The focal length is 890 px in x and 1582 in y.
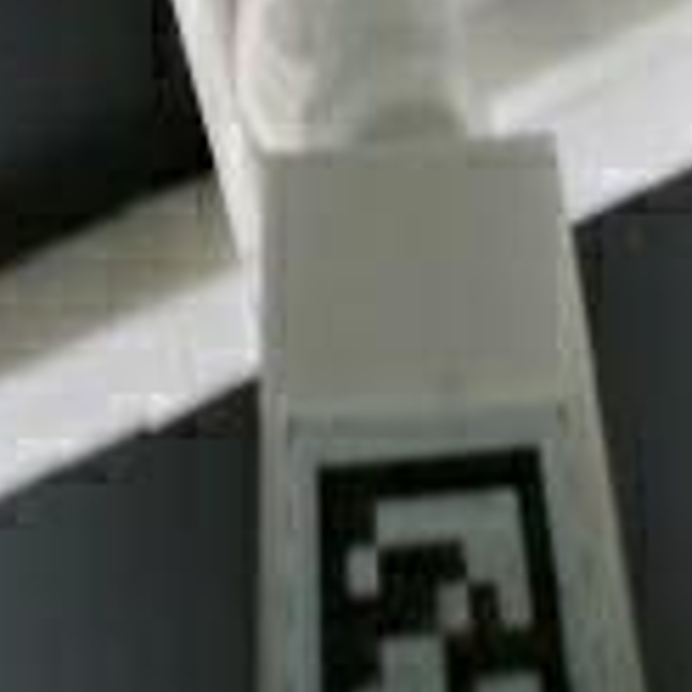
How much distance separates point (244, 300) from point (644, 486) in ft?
0.53

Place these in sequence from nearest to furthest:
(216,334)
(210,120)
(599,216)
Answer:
(210,120), (216,334), (599,216)

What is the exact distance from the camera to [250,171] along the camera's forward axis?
0.22m

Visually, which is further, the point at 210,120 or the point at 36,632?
the point at 36,632

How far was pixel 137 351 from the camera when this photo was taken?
23.4 cm

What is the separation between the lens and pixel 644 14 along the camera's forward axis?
214 mm

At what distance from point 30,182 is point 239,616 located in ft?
0.39

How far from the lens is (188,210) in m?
0.24

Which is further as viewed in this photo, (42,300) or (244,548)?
(244,548)

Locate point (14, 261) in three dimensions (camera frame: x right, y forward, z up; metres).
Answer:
(-0.094, 0.257, 0.013)

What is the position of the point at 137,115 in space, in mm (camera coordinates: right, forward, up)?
(-56, 243, 35)

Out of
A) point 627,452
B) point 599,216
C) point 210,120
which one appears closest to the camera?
point 210,120

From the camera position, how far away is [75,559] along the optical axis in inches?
11.96

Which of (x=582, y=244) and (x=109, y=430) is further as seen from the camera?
(x=582, y=244)

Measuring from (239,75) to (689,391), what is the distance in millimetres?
172

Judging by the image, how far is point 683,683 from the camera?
1.181 ft

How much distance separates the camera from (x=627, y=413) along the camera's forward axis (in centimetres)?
30.0

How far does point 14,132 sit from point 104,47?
0.094 ft

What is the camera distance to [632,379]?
295 millimetres

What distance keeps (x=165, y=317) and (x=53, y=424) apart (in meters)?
0.04

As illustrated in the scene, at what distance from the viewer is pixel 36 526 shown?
0.30 meters

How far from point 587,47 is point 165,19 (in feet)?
0.35

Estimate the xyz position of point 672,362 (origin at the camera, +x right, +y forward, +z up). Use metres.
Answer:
(0.109, 0.293, -0.003)
